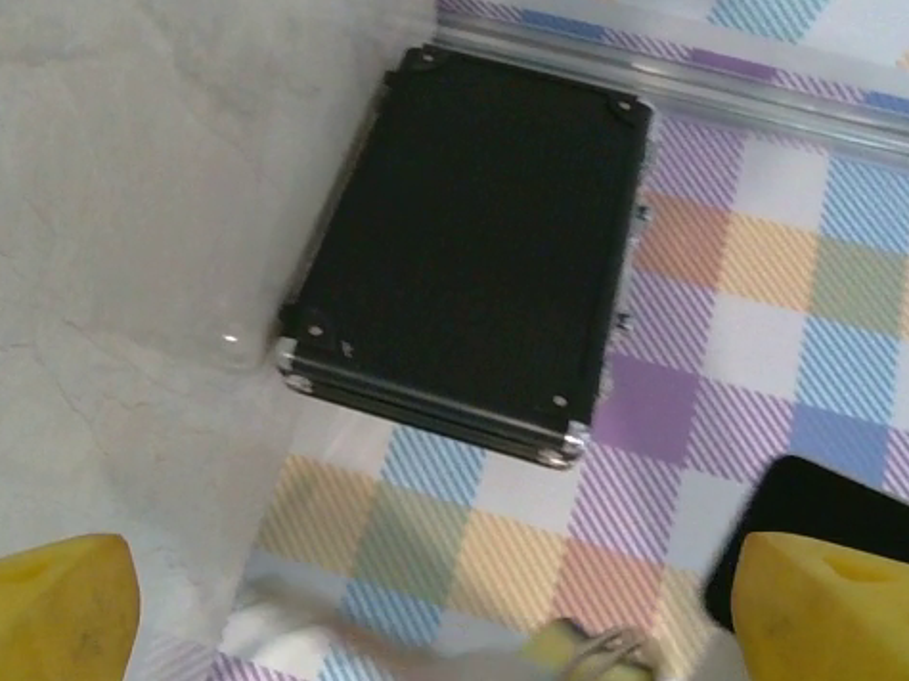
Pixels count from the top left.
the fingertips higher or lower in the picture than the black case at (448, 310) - lower
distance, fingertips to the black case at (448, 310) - 16 inches
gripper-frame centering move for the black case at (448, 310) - 1 inch right, then 6 inches down
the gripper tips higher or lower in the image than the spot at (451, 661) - higher
